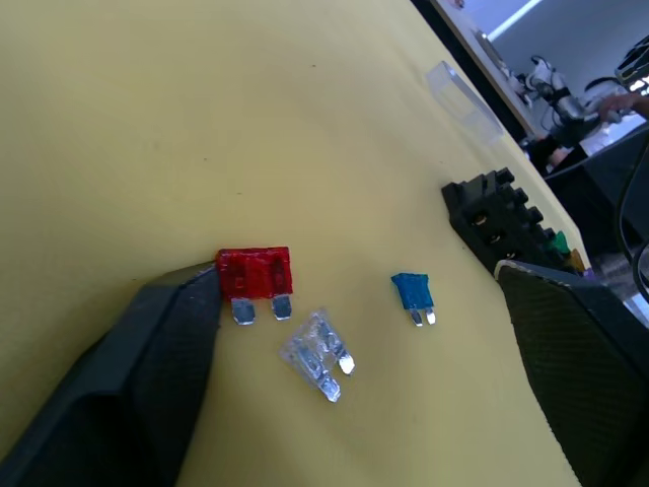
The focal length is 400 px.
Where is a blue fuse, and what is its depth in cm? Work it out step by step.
Position in the image: (411, 284)
Edges: (408, 273), (419, 326)
Apparent size = √((419 - 408)² + (326 - 273)²) = 54 px
Real size ≈ 2.1 cm
Distance = focal length · real size / apparent size = 400 · 2.1 / 54 = 15.6 cm
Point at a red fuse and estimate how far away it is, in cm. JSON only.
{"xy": [250, 273], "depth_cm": 10.1}
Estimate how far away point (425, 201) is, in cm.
24.2
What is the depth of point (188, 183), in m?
0.109
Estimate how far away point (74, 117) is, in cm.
9.5
